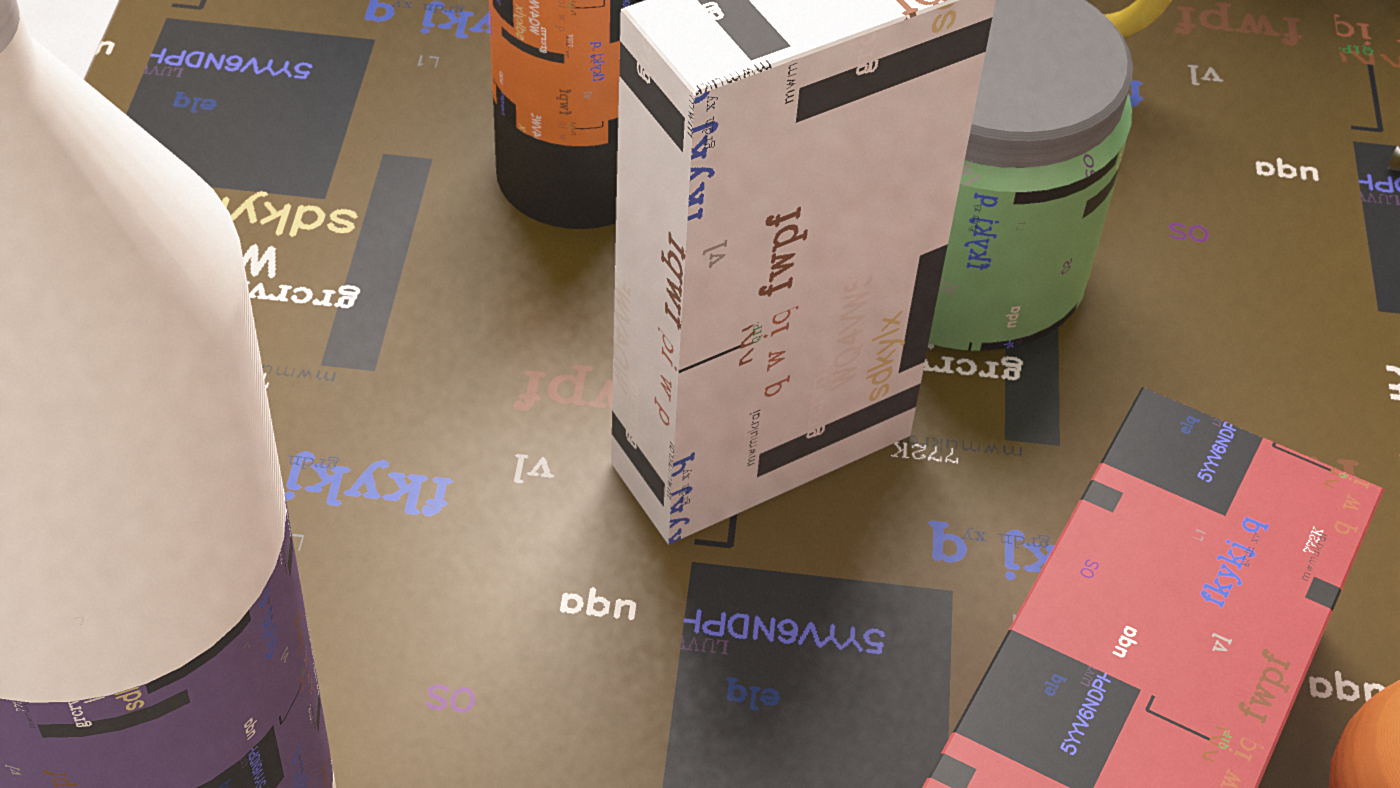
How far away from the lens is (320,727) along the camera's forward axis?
20.28 inches

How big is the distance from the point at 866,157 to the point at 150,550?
0.784ft

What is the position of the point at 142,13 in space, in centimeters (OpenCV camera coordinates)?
(-21.4, -14.6, 79.6)

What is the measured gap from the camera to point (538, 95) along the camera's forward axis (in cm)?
68.8

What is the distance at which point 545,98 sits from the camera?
68.7 centimetres

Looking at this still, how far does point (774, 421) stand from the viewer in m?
0.627

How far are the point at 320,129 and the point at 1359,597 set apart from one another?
397mm

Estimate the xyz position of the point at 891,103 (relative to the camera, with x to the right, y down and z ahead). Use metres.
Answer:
(0.051, -0.077, 0.547)

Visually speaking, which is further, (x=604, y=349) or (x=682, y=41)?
(x=604, y=349)

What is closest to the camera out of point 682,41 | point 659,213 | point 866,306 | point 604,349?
point 682,41

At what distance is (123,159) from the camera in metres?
0.368

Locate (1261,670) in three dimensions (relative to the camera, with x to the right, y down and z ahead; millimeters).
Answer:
(147, 73, 543)

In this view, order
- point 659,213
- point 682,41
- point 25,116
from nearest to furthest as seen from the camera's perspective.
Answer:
point 25,116, point 682,41, point 659,213

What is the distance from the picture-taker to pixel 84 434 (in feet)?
1.201

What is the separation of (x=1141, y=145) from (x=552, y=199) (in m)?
0.224

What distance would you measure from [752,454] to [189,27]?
1.011ft

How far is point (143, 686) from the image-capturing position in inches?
16.75

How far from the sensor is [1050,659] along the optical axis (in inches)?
21.35

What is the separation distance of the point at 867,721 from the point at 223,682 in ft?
0.741

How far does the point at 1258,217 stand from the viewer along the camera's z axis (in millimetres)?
752

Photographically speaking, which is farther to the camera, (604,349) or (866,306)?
(604,349)

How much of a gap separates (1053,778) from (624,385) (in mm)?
183
